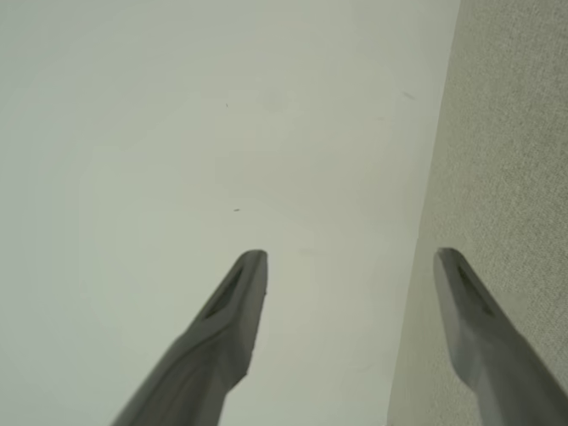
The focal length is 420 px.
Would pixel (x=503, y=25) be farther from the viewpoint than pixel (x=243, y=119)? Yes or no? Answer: no
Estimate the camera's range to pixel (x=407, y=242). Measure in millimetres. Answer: approximately 641 millimeters
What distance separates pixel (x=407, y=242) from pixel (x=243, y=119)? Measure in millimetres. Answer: approximately 310 millimeters
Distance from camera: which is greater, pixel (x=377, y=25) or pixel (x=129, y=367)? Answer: pixel (x=129, y=367)
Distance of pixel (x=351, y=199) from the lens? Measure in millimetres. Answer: approximately 612 millimeters
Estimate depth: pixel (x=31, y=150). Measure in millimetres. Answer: approximately 628 millimeters
